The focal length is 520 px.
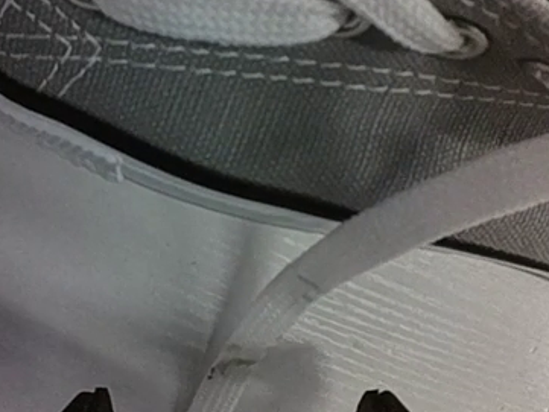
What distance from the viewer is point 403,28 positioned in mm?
58

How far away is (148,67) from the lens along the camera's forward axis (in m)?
0.066

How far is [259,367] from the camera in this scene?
11.3cm

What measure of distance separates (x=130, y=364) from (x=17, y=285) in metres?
0.030

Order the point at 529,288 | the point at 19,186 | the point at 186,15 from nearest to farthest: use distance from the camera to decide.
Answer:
the point at 186,15 < the point at 19,186 < the point at 529,288

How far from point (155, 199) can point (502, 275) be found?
84mm

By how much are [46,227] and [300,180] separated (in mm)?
57

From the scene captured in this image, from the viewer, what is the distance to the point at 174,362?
0.110m

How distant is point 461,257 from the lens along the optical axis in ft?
0.382

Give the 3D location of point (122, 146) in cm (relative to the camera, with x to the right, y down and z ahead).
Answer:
(-2.3, -0.9, 7.5)

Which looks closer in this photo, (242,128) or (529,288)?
(242,128)

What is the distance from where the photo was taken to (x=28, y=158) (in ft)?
0.321

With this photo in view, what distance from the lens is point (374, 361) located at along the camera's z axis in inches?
4.63

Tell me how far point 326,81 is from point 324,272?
0.112 feet

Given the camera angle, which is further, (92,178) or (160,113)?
(92,178)

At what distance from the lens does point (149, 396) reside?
0.364 feet

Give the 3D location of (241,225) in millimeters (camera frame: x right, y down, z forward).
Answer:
(-7, 4, 107)

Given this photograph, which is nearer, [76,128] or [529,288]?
[76,128]

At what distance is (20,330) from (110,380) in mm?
23

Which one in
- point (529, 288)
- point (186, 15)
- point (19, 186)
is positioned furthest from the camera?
point (529, 288)

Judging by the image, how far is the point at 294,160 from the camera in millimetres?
76

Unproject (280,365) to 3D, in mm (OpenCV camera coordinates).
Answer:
(2, 36, 114)
